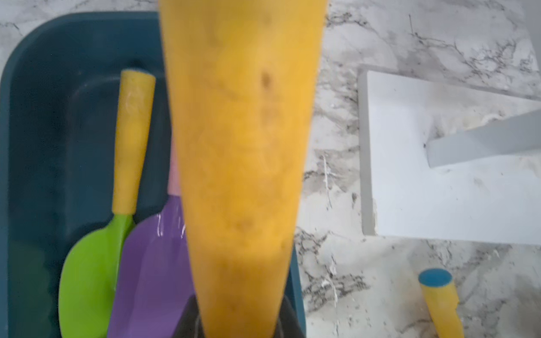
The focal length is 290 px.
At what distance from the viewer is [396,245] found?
0.298m

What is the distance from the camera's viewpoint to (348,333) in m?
0.269

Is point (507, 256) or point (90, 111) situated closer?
point (90, 111)

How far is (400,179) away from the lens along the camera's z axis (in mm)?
291

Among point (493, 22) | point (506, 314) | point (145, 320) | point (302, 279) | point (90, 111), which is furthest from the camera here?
point (493, 22)

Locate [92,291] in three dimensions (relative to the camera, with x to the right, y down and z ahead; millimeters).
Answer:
(-125, 81, 195)

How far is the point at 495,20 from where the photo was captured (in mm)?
394

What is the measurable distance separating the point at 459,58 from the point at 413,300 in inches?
10.32

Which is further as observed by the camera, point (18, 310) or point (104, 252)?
point (104, 252)

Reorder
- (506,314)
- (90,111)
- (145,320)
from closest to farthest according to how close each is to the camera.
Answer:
1. (145,320)
2. (90,111)
3. (506,314)

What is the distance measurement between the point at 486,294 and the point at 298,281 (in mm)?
240

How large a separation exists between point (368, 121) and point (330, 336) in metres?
0.182

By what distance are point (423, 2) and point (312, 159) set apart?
0.795 feet

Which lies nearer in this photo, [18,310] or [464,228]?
[18,310]

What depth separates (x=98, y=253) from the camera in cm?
20.0

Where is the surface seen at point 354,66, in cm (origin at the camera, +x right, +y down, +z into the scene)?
(8.7, -10.2, 31.2)

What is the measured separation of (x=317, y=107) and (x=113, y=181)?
0.197 meters

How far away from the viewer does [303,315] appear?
18.5 cm

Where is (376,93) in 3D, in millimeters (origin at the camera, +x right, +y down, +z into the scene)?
(102, -71, 297)

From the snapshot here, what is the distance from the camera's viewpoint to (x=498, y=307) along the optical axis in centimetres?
32.7

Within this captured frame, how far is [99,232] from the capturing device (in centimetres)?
20.2

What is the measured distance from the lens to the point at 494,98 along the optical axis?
34.8cm

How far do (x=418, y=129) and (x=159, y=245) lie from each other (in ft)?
0.863
